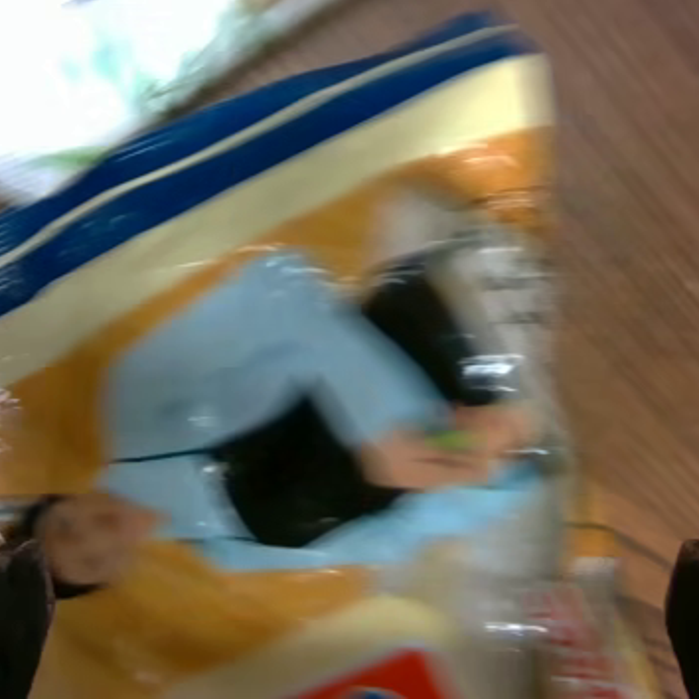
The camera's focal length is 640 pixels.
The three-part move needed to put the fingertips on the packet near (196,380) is 1 inch to the left, 1 inch up and 0 inches forward.
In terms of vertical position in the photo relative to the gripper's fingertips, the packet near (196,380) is further up.
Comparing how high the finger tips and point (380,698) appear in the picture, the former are higher.
